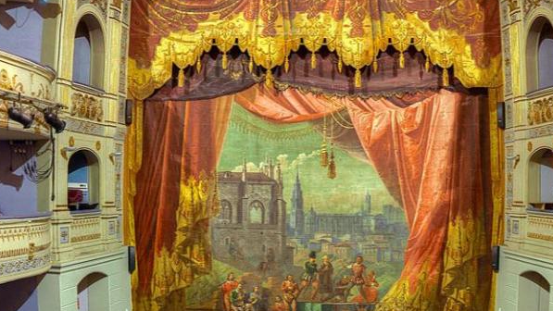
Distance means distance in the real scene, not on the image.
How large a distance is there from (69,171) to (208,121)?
4021 millimetres

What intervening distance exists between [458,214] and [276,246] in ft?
17.5

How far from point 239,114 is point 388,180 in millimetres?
4756

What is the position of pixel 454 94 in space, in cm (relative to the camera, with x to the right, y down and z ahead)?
(519, -177, 1629)

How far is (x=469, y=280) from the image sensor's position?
16.0m

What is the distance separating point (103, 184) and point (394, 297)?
866cm

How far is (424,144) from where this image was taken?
16.3 m

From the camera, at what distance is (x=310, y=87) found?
16.8 meters

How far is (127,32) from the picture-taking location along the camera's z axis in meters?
16.4

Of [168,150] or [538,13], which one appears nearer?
[538,13]

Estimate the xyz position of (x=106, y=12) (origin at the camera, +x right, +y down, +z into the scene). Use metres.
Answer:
(-4.54, -3.84, 15.72)

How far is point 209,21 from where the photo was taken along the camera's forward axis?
16.6 metres

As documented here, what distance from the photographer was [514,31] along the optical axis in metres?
15.3

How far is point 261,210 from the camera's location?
16504 millimetres

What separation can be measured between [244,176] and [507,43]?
8340 mm

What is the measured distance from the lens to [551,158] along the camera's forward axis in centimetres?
1478

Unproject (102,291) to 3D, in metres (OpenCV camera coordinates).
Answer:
(-4.67, 3.67, 15.52)

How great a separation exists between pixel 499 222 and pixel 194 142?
9125mm

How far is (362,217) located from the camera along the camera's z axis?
1631 cm
